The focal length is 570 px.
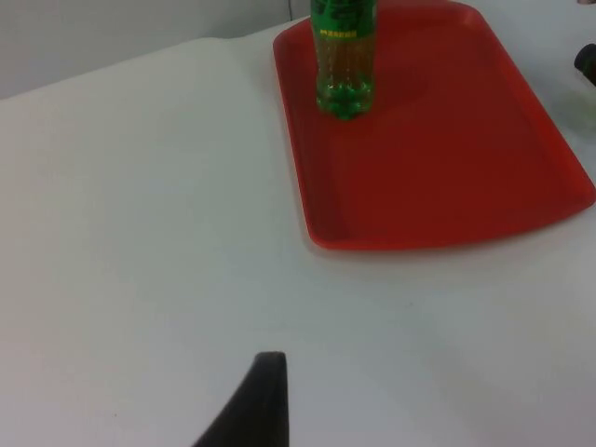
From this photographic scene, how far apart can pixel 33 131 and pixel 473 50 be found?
510mm

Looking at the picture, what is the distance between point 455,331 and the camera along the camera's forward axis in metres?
0.442

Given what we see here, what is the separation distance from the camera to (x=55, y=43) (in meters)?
0.667

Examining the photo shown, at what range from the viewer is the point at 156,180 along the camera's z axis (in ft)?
1.893

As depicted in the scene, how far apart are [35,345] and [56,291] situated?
0.171 feet

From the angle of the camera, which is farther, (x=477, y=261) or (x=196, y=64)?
(x=196, y=64)

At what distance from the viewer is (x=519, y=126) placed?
58.4 cm

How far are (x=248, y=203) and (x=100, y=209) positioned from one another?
0.144m

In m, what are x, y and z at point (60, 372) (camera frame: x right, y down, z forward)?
(-0.187, 0.107, 0.446)

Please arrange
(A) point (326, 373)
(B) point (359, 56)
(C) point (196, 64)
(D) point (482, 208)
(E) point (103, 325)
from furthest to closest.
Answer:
(C) point (196, 64), (B) point (359, 56), (D) point (482, 208), (E) point (103, 325), (A) point (326, 373)

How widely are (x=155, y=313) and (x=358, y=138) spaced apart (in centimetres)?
27.0

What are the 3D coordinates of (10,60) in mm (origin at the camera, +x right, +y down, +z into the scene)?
(-332, -198, 658)

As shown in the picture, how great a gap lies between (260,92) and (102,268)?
27.6 centimetres

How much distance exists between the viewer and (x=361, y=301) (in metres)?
0.466

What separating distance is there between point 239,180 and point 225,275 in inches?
4.58

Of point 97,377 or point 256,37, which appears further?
point 256,37

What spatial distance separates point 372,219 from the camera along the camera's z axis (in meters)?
0.519

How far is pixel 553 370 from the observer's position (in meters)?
0.416

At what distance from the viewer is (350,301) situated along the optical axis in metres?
0.467

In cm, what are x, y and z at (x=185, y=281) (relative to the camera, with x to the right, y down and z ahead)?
(-10.0, 4.1, 49.2)

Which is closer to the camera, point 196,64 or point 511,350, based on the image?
point 511,350

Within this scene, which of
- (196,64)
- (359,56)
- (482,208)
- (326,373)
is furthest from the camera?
(196,64)

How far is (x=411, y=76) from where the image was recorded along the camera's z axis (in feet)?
2.137
